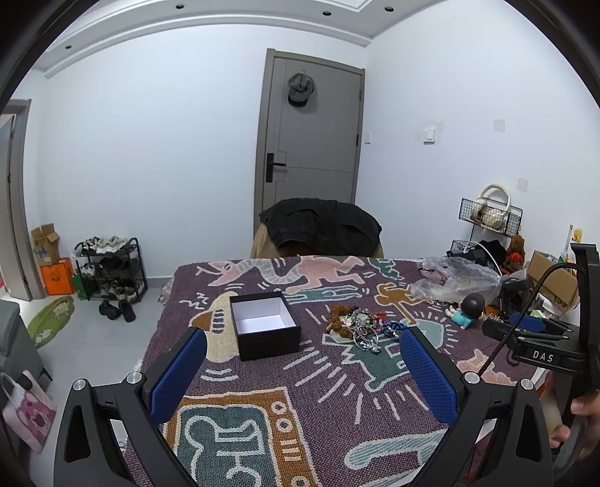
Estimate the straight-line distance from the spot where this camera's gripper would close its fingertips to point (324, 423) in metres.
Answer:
0.218

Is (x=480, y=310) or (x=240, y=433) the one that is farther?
(x=480, y=310)

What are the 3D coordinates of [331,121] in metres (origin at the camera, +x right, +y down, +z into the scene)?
(0.246, -1.158, 1.658)

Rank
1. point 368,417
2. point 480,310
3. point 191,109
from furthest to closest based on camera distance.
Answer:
point 191,109, point 480,310, point 368,417

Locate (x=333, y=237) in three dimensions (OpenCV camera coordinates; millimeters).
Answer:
(122, -88, 884)

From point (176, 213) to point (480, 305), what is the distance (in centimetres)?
191.1

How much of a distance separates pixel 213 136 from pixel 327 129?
91.6cm

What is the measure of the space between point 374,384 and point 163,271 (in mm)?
1955

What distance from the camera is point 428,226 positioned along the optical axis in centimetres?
118.2

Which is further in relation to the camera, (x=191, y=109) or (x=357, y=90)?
(x=357, y=90)

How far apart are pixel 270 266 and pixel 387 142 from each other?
1382mm

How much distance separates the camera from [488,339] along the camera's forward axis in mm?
391

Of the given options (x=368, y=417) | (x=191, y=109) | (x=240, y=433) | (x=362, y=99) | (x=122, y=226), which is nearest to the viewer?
(x=240, y=433)

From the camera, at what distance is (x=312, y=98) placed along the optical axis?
60.41 inches

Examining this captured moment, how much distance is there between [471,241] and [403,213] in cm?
58.9

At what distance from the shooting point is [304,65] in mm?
1383

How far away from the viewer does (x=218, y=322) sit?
0.427 meters

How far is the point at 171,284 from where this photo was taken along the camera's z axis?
20.84 inches

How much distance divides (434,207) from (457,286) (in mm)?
801

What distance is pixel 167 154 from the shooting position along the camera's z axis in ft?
4.635

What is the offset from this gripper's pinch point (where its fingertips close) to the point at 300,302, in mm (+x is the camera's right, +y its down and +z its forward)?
(-2, 61, 393)

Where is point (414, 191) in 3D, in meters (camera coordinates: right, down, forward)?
(0.697, -0.425, 1.267)

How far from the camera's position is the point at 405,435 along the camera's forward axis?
220 mm

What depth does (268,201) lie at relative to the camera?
5.893 ft

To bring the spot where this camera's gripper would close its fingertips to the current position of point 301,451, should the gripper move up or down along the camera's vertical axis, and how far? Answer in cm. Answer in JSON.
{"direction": "down", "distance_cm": 19.6}

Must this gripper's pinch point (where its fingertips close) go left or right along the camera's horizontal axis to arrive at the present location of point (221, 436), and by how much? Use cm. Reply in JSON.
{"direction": "left", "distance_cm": 10.1}
